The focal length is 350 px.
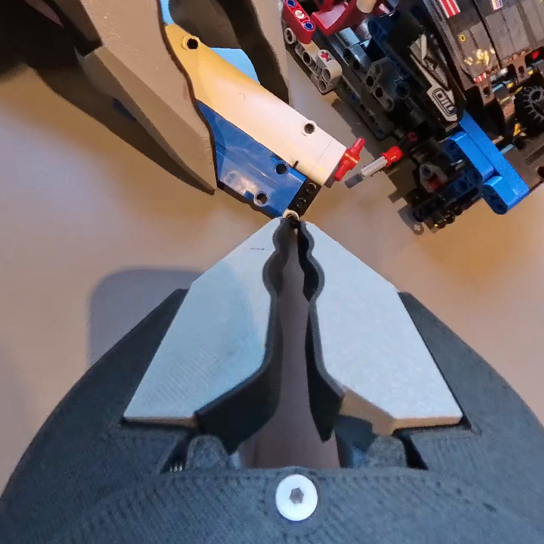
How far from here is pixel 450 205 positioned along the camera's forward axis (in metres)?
0.159

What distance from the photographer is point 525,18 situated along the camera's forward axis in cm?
13.9

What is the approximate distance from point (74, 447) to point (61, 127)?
0.149 metres

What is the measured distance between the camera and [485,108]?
142mm

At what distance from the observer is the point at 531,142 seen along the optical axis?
0.143 metres

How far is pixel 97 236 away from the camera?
0.153 m

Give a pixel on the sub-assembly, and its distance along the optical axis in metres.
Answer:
(261, 130), 0.155 metres

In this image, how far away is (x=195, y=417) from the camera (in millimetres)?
66

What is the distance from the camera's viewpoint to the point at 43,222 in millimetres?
150

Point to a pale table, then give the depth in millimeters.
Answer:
(14,202), 150 millimeters

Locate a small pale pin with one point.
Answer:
(291,215)

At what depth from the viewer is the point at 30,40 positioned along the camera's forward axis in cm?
16.9

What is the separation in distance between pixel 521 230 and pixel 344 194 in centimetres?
10.8

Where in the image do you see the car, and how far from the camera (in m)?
(441,23), 0.125 m

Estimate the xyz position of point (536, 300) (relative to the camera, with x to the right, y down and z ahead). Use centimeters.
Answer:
(14.5, 1.5, 18.1)

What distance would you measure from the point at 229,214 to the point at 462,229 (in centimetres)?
12.6

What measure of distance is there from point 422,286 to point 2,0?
247mm

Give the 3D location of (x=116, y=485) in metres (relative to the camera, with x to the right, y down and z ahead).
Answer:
(-0.024, 0.033, 0.058)
